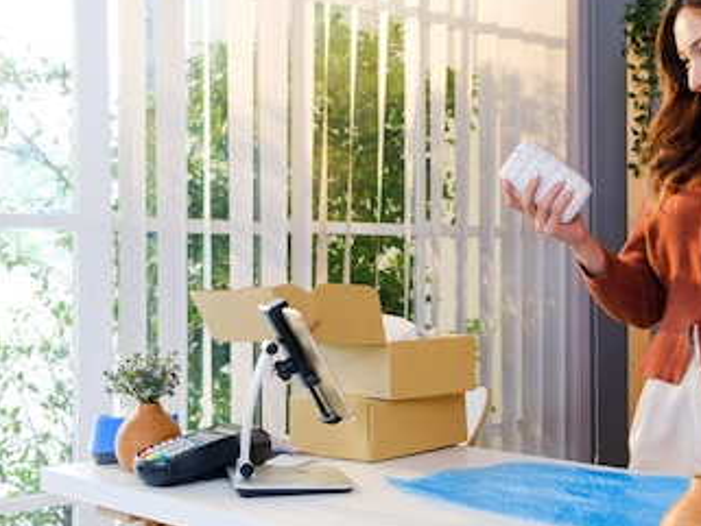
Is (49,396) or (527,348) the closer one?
(49,396)

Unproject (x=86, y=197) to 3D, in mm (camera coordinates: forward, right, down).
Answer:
(2536, -557, -138)

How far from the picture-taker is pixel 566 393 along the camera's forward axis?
3495 mm

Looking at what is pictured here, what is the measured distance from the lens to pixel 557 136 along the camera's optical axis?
11.3ft

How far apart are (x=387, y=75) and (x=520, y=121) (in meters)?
0.53

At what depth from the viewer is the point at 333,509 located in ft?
5.09

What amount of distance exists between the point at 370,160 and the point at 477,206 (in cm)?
43

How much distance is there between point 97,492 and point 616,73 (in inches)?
96.6

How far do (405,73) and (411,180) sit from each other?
285mm

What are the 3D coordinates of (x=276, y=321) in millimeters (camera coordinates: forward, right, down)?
(1661, -104, 84)

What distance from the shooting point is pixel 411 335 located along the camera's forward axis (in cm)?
206

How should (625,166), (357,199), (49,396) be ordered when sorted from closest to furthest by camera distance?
(49,396) → (357,199) → (625,166)

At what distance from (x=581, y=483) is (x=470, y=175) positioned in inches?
67.4

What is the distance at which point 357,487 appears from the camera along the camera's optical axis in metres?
1.70

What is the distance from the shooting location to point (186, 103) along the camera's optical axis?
8.65ft

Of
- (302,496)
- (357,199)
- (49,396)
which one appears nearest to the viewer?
(302,496)

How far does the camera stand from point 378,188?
302cm

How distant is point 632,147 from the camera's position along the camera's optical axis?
3412mm

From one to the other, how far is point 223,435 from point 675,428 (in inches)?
27.9

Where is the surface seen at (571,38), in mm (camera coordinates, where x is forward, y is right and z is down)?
(3456, 663, -677)

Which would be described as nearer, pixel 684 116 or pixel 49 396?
pixel 684 116

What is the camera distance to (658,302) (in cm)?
200

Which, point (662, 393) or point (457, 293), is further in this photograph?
point (457, 293)
